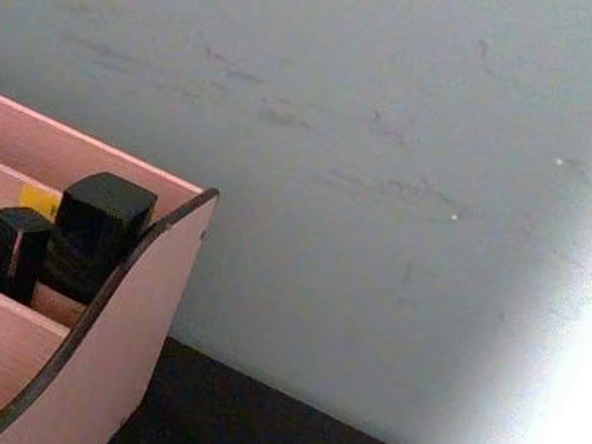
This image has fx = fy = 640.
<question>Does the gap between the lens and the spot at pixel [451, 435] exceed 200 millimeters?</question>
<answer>yes</answer>
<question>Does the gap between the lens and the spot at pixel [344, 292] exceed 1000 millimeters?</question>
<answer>no</answer>
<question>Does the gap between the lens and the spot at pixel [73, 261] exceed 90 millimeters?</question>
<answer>yes</answer>
